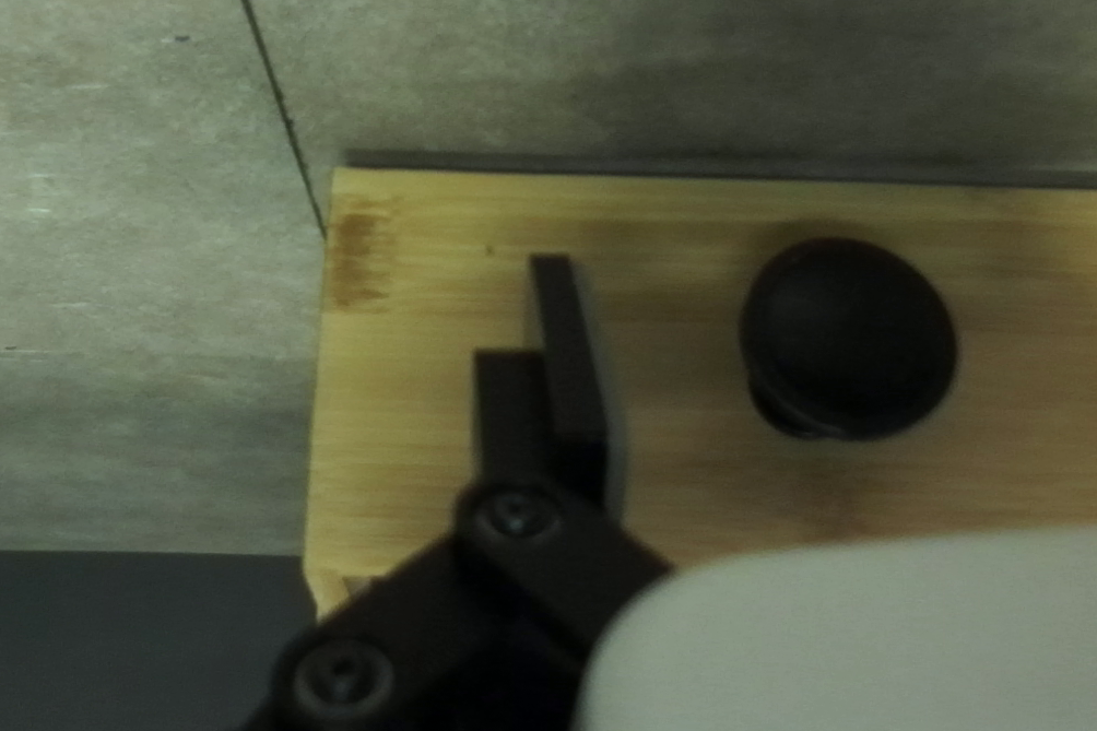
width of the round black knob at pixel (848, 334) in scene: 0.031 m
the round black knob at pixel (848, 334) z distance from camera: 0.165 m
